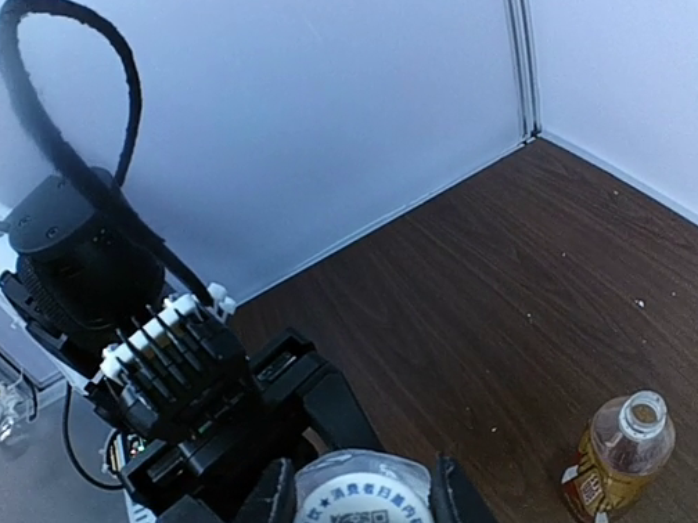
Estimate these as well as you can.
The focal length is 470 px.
What sign is the bottle at pixel (626, 446)'s horizontal offset from centre if leftward counts as positive, negative or positive?
Answer:
negative
Splitting the image down the middle and listing items per half, on which half's list, right or left, does the bottle at pixel (626, 446) appear?
Answer:
right
